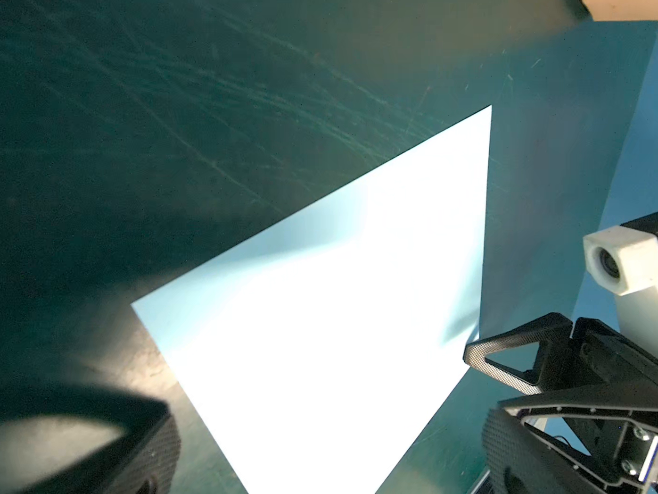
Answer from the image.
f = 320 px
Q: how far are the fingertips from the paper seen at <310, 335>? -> It's 3.4 cm.
